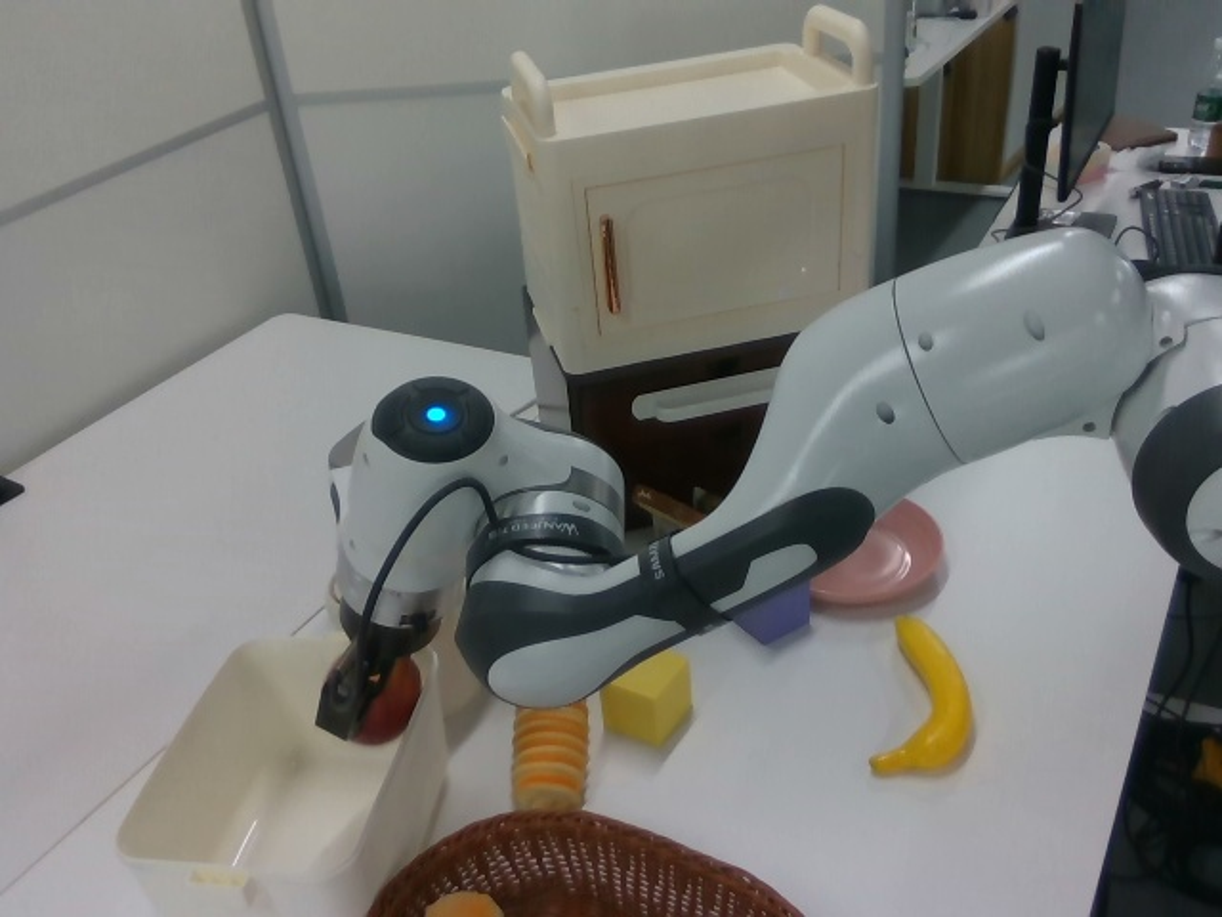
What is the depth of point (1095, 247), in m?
0.581
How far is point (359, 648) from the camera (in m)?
0.829
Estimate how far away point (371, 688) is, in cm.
86.9
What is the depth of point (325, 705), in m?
0.839
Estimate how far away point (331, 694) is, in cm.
82.7
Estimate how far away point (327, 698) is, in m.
0.831
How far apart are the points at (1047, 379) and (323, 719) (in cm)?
56.2
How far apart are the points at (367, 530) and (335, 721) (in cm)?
21.8
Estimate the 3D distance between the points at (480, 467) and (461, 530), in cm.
5.5
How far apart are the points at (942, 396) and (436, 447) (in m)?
0.280
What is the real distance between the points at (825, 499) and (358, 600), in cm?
33.5
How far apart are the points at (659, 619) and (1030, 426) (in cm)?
22.2
